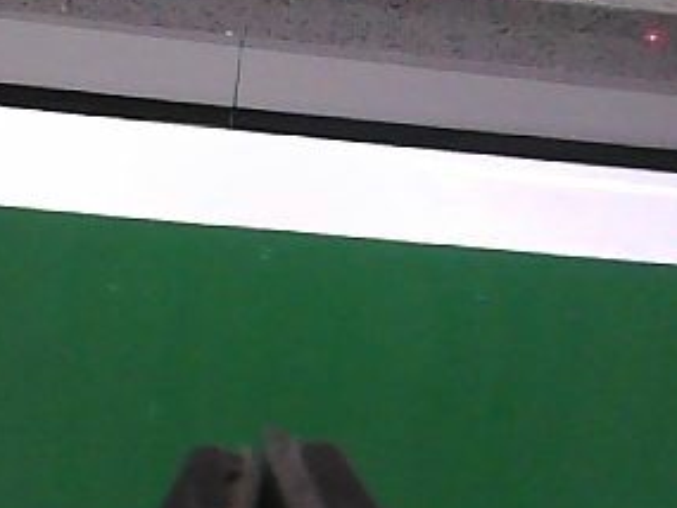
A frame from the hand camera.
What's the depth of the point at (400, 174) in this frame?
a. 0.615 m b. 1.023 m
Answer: a. 0.615 m
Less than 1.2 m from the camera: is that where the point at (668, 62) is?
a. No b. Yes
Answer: b. Yes
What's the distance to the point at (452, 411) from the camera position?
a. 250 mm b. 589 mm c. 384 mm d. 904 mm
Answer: c. 384 mm
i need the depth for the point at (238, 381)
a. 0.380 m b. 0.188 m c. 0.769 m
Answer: a. 0.380 m
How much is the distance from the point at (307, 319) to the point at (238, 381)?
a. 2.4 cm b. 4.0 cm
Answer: b. 4.0 cm
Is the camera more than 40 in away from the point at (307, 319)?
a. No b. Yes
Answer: a. No
